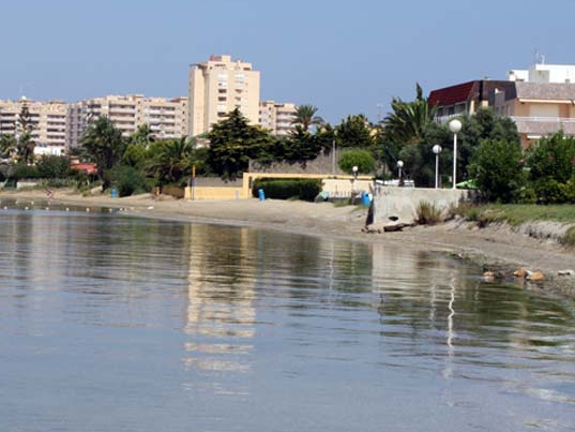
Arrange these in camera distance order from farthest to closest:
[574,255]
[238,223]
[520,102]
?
[520,102]
[238,223]
[574,255]

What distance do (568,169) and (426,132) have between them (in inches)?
1110

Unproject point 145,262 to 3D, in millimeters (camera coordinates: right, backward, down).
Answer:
(-3525, -30254, 1139)

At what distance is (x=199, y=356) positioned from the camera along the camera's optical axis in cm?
1381

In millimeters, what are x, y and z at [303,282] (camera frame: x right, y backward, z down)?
(328, -25137, 1358)

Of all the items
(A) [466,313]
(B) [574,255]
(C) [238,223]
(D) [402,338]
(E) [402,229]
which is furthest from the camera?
(C) [238,223]

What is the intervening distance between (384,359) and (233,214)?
6356 cm

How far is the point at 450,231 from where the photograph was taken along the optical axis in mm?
44400

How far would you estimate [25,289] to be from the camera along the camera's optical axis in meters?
21.8

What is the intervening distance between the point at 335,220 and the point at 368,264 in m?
30.3

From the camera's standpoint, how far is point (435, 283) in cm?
2476

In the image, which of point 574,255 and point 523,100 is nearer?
point 574,255

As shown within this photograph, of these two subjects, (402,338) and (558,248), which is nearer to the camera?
(402,338)

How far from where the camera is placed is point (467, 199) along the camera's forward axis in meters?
48.0

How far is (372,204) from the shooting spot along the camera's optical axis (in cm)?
5480

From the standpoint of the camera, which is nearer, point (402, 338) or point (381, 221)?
point (402, 338)

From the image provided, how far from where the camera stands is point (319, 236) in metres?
50.8

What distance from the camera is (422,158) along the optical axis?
69.7m

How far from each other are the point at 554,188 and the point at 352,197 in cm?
3065

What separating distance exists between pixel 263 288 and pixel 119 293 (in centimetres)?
305

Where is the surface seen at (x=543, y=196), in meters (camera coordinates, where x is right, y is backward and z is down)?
(8.94, -42.95, -0.68)

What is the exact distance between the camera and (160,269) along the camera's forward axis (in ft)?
90.7

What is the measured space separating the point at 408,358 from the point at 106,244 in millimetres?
25900
